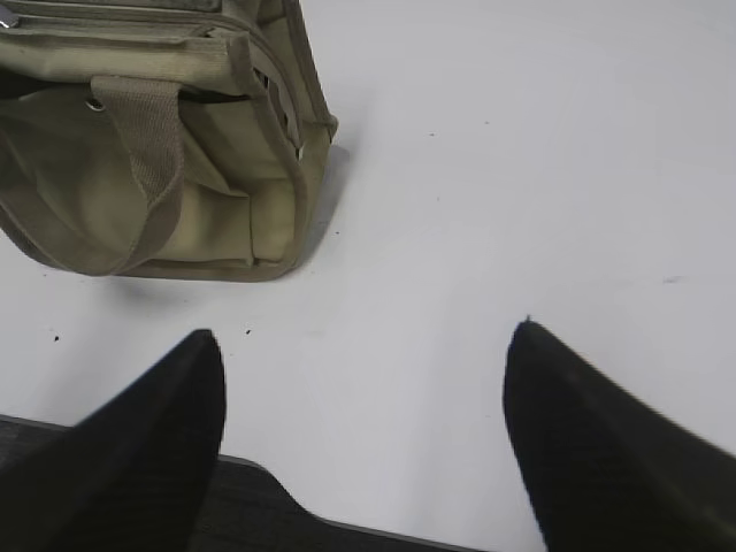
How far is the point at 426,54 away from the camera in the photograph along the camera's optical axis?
0.560 metres

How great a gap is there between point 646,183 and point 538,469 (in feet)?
1.269

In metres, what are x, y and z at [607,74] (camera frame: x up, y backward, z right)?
(0.163, -0.512, 0.214)

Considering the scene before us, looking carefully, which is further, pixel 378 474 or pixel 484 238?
pixel 484 238

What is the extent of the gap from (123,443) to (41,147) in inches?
13.01

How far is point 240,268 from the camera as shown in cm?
41.1

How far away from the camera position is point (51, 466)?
0.073 meters

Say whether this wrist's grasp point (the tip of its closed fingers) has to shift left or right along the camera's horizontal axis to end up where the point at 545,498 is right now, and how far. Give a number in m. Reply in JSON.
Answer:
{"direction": "right", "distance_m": 0.032}

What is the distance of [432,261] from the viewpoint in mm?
412

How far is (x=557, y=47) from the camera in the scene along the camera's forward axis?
0.543 metres

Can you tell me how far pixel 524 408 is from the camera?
108 millimetres

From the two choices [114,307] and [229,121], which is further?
[114,307]

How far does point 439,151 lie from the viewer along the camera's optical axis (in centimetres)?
48.0

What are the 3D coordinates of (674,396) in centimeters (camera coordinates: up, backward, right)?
(-8.3, -33.4, 17.8)

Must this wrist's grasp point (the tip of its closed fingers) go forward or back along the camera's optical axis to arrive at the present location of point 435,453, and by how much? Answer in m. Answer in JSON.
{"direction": "forward", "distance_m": 0.207}

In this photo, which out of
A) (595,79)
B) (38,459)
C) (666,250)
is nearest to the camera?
(38,459)

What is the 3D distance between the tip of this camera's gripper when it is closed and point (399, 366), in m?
0.249

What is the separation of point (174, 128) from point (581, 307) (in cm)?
27.5

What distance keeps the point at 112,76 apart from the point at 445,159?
265mm

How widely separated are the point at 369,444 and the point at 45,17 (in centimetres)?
31.1

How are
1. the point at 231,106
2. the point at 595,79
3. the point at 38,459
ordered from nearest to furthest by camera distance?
1. the point at 38,459
2. the point at 231,106
3. the point at 595,79

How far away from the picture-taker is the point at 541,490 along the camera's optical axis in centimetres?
10.2

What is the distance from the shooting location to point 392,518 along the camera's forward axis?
311 millimetres

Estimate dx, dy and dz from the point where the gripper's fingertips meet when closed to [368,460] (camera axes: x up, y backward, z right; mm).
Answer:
(-95, -209, 0)

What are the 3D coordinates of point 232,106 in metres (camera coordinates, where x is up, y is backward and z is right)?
(0.083, -0.316, -0.077)

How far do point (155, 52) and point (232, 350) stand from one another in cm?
19.3
